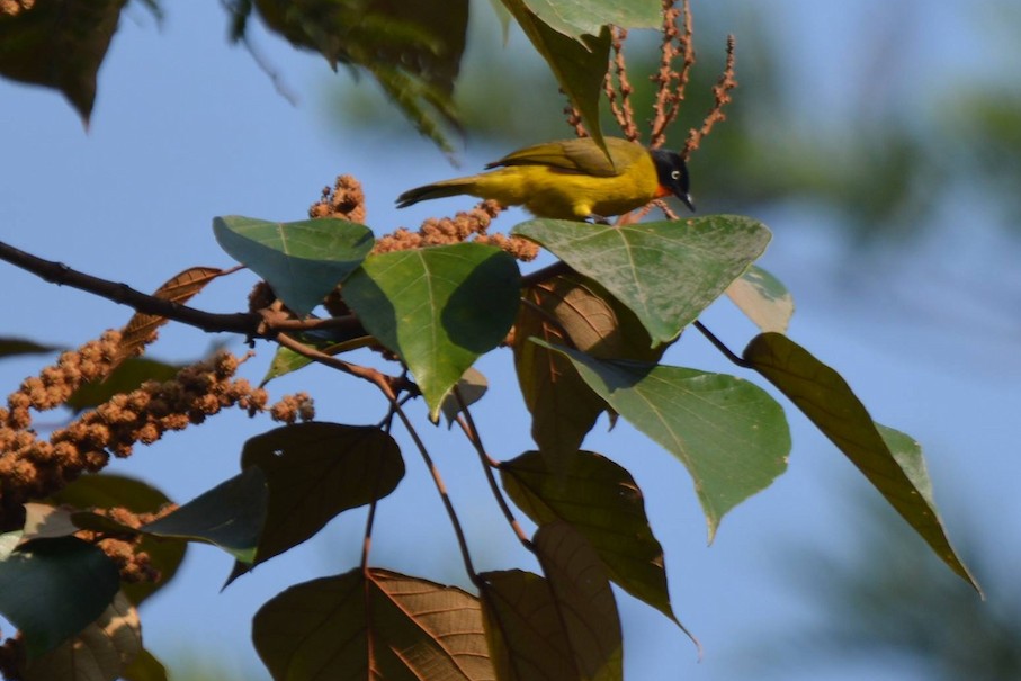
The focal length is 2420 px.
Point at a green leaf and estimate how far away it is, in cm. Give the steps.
Pixel: (858, 437)
Edge pixels: (761, 333), (979, 588)
Span in the image = √((979 − 761)² + (588 − 333)²) = 335 px
Real span ≈ 19.7 cm
Distance = focal length × real span / span in the image = 2420 × 19.7 / 335 = 142.3 cm
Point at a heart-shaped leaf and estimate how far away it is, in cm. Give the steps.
Pixel: (657, 262)
Edge pixels: (512, 232), (748, 268)
Span in the image = √((748 − 512)² + (268 − 232)²) = 239 px
Real span ≈ 13.5 cm
Distance = focal length × real span / span in the image = 2420 × 13.5 / 239 = 136.7 cm
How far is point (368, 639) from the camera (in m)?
1.505
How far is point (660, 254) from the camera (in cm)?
138.6
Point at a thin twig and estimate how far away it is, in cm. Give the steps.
Pixel: (441, 494)
Edge pixels: (396, 405), (477, 581)
Span in the image = √((477 − 396)² + (581 − 405)²) = 194 px
Real span ≈ 11.8 cm
Distance = focal length × real span / span in the image = 2420 × 11.8 / 194 = 147.2 cm
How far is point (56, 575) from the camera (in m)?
1.371
